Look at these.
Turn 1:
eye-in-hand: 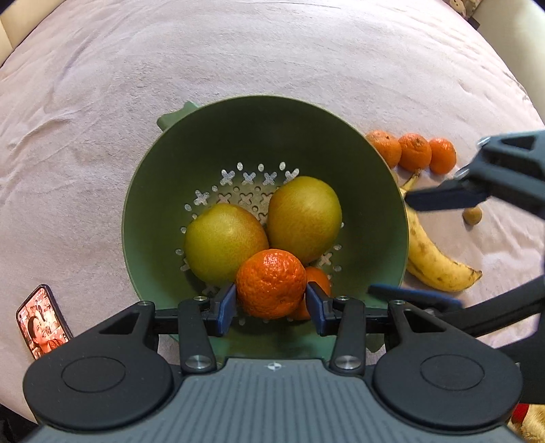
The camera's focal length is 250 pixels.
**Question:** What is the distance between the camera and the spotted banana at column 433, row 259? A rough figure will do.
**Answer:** Maybe 21 cm.

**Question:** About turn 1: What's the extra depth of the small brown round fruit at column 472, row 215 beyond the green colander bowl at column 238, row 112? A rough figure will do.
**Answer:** My estimate is 6 cm.

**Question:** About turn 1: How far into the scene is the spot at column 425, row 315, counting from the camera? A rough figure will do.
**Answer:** It's 8 cm away.

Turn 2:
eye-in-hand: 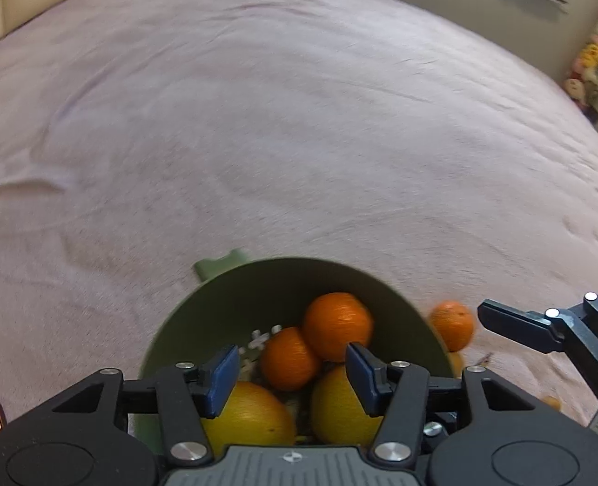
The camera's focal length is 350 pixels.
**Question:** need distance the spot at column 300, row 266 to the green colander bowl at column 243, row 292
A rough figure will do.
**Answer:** Straight line: 4 cm.

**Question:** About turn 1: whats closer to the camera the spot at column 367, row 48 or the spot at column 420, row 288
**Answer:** It looks like the spot at column 420, row 288 is nearer.

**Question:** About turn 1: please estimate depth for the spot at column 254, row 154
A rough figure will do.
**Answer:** It's roughly 23 cm from the lens.

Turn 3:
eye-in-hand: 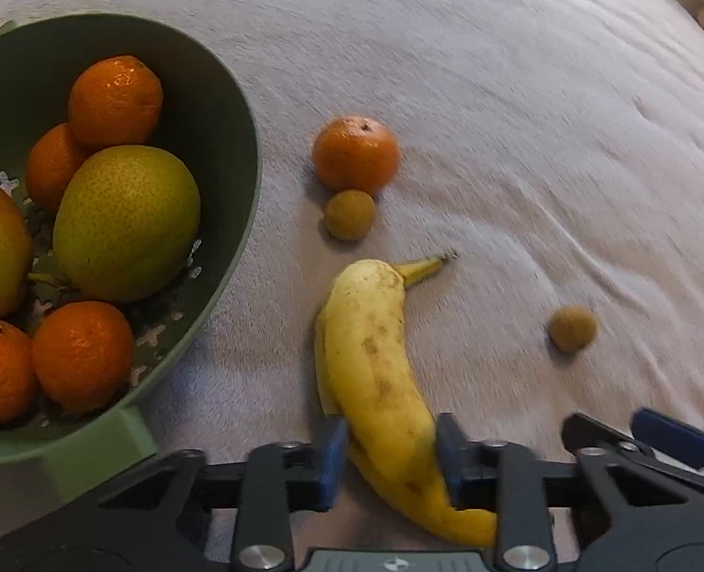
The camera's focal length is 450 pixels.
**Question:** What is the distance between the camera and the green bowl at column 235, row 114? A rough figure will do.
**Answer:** 16 cm or so.

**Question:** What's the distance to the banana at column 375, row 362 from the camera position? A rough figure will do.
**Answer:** It's 17 cm away.

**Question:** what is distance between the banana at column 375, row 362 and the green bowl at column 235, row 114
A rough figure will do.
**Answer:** About 11 cm.

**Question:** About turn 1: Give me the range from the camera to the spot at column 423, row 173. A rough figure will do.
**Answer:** Somewhere near 28 cm.

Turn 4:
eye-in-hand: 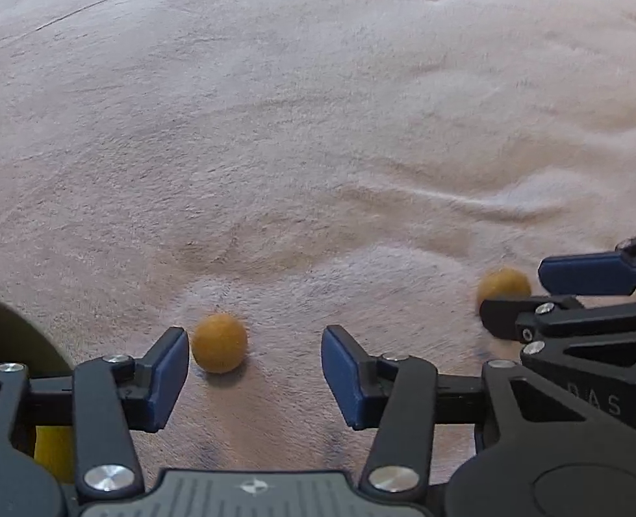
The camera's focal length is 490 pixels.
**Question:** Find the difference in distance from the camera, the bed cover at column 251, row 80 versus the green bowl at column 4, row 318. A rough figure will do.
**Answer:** The gap is 19 cm.

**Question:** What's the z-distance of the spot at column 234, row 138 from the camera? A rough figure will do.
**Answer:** 31 cm from the camera.

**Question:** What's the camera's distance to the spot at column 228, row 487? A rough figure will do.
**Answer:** The spot at column 228, row 487 sits about 6 cm away.

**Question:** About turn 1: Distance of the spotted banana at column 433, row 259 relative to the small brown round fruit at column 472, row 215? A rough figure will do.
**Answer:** It's about 11 cm.

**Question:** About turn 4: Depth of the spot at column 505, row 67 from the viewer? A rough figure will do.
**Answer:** Around 35 cm.

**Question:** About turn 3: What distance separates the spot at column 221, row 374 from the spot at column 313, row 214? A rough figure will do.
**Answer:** Estimated: 10 cm.

